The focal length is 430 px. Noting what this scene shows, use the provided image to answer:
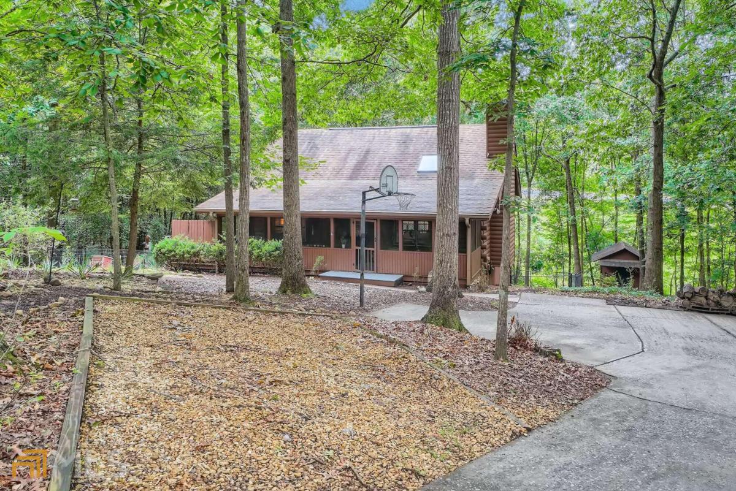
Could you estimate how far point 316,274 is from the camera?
16.5 metres

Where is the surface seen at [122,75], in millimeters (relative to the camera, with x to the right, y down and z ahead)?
(-3912, -2713, 6867)

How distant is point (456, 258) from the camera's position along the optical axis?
7344 millimetres

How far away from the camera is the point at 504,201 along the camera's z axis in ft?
18.0

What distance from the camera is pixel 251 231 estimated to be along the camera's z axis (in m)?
18.4

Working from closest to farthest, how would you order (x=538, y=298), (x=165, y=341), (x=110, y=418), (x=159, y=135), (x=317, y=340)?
1. (x=110, y=418)
2. (x=165, y=341)
3. (x=317, y=340)
4. (x=159, y=135)
5. (x=538, y=298)

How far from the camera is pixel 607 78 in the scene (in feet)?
52.6

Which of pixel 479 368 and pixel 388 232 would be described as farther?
pixel 388 232

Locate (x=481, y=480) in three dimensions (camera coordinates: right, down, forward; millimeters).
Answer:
(824, 1710, 3131)

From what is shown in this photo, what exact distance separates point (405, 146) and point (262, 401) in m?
16.5

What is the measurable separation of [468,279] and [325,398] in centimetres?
1148

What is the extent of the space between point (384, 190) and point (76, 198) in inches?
319

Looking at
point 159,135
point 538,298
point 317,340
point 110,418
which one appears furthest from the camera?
point 538,298

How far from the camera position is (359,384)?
4.41 m

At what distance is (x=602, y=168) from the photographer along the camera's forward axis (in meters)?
19.6

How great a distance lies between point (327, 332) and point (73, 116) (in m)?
7.27

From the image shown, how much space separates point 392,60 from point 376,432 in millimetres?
11003

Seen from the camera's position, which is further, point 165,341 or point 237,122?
point 237,122

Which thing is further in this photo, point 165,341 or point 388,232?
point 388,232

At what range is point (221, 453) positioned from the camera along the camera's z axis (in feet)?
9.23

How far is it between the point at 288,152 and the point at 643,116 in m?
11.6

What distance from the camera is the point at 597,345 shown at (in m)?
7.24

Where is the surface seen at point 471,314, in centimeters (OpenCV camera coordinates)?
(230, 152, 953)
